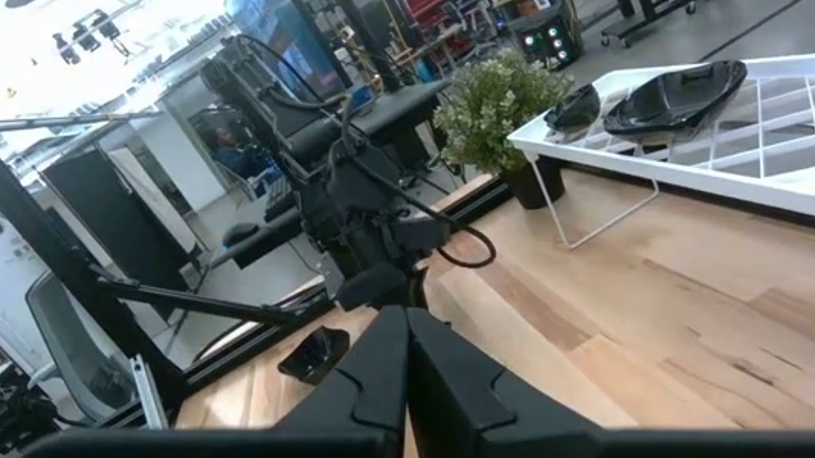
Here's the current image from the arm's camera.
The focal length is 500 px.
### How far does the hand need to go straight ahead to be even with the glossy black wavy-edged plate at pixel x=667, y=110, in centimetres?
25.6 cm

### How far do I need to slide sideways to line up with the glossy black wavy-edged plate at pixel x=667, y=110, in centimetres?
20.4 cm to the right

